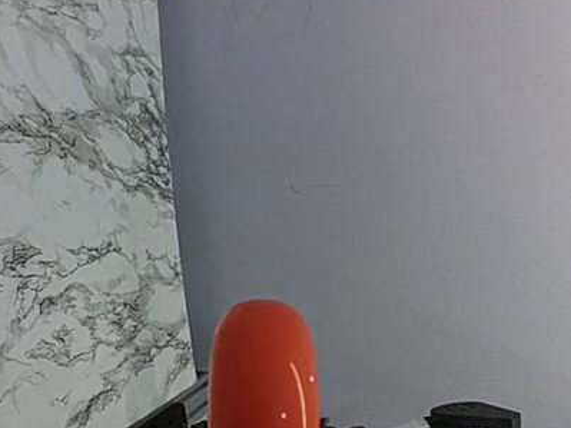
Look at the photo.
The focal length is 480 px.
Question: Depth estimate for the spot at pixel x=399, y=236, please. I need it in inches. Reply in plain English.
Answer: It's about 27.4 inches away.

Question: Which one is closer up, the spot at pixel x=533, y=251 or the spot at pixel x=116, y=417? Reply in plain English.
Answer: The nearer one is the spot at pixel x=116, y=417.

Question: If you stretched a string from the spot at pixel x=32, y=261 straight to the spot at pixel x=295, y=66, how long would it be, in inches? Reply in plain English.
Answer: The distance is about 19.7 inches.

